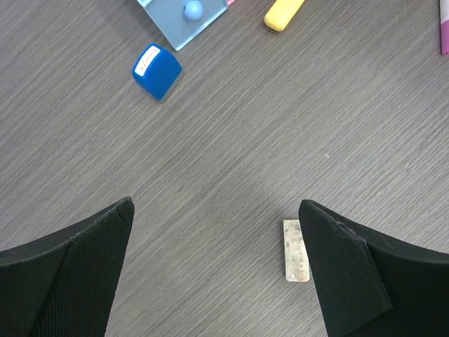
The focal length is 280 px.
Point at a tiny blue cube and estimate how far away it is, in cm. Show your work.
Pixel: (156, 70)
Edge pixels: (144, 88), (170, 53)
Size in pixels = √((170 − 144)² + (88 − 53)²) = 44 px
Real size ≈ 4.1 cm
Distance from the camera = focal length × real size / size in pixels = 280 × 4.1 / 44 = 26.1 cm
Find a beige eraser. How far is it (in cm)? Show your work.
Pixel: (297, 261)
Edge pixels: (295, 220), (298, 281)
Size in pixels = √((298 − 295)² + (281 − 220)²) = 61 px
Real size ≈ 5.3 cm
Distance from the camera = focal length × real size / size in pixels = 280 × 5.3 / 61 = 24.3 cm
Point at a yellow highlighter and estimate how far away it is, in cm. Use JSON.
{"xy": [283, 10], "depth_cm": 26.9}
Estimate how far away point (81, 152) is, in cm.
30.4
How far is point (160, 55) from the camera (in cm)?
24.8
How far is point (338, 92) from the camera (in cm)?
26.7
